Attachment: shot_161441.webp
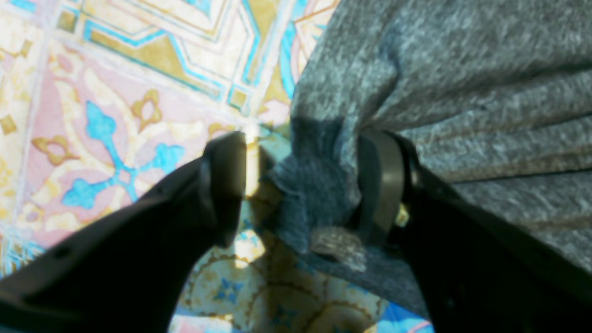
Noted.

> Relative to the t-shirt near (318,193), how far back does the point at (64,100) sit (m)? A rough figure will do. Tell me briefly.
Looks like 0.04 meters.
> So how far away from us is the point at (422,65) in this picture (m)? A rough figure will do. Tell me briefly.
0.13 meters.
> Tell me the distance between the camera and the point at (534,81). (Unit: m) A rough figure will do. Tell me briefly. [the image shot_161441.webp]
Maybe 0.13 meters.
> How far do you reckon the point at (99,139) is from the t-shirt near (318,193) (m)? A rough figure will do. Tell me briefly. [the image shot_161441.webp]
Estimated: 0.15 meters.
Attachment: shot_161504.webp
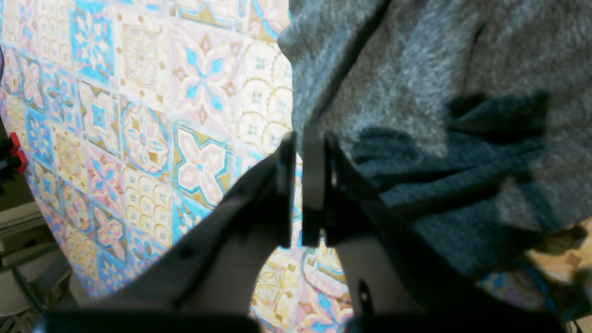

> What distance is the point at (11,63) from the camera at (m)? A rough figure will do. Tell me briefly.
I'd estimate 0.46 meters.
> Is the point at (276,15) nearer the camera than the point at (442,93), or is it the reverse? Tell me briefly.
The point at (442,93), by the look of it.
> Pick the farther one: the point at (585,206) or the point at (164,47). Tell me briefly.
The point at (164,47) is deeper.
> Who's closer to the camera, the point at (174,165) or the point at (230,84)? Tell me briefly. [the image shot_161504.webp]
The point at (230,84) is in front.
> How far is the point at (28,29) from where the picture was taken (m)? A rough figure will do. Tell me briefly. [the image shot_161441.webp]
I'd estimate 0.17 meters.
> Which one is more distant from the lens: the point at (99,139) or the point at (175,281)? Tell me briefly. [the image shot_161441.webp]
Looks like the point at (99,139).
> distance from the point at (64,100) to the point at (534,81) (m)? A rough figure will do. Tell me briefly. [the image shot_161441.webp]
I'd say 0.27 meters.
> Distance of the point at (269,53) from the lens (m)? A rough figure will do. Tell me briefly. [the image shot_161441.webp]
The camera is 0.16 meters from the point at (269,53).
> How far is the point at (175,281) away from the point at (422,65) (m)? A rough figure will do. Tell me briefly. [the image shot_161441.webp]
Roughly 0.14 meters in a straight line.
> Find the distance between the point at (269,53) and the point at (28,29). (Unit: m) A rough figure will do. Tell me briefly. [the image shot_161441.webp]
0.15 meters or so.
